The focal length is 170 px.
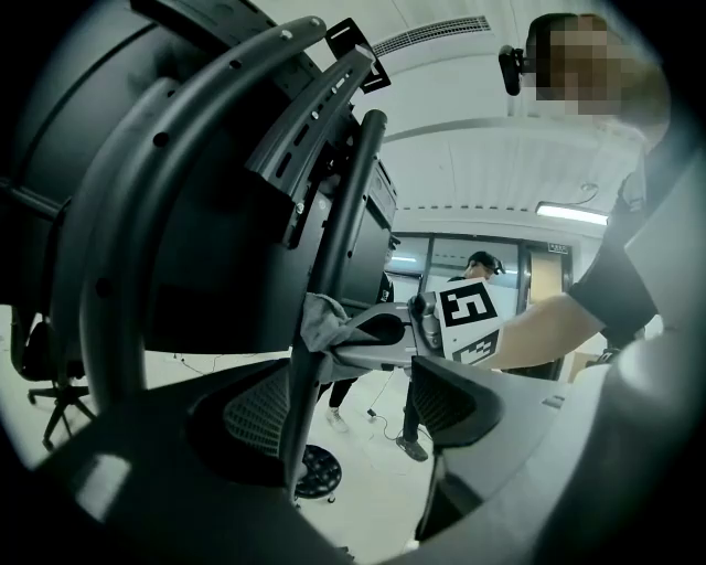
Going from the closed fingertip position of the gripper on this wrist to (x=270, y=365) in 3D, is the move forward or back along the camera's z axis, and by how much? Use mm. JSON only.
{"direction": "back", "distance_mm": 38}

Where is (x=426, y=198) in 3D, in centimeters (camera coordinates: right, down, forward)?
(125.9, -138.4, 251.4)

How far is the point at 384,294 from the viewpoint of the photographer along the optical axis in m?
1.293

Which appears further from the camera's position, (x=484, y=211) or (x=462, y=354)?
(x=484, y=211)

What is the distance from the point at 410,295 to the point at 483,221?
183.2 centimetres

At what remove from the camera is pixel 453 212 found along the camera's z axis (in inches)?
99.67

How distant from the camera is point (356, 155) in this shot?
239 mm

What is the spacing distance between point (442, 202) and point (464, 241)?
2.950 ft

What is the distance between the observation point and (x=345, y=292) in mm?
469

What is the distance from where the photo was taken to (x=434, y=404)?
0.061 meters

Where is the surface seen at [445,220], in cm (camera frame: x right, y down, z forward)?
(166.4, -106.8, 265.5)

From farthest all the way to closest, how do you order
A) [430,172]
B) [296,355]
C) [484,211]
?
[484,211]
[430,172]
[296,355]

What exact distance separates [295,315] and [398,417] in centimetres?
189.2

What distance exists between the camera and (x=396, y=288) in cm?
325.5

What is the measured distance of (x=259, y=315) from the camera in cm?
23.2

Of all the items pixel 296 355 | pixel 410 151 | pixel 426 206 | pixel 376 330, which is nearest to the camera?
pixel 296 355

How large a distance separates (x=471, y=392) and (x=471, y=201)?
3116 mm

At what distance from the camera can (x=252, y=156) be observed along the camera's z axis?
0.137m

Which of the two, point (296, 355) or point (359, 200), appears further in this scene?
point (359, 200)

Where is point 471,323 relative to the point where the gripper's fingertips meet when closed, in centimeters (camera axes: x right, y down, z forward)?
(10.7, -1.1, 2.8)

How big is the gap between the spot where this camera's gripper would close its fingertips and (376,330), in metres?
0.121

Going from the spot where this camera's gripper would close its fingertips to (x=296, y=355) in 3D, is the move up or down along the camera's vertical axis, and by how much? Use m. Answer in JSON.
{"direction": "down", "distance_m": 0.046}

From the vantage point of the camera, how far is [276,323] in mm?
261

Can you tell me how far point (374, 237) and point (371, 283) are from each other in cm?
15.9

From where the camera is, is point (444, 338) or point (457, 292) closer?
point (444, 338)

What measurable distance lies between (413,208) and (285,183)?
3.268m

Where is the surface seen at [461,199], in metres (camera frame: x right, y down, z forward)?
(1.748, -1.288, 2.222)
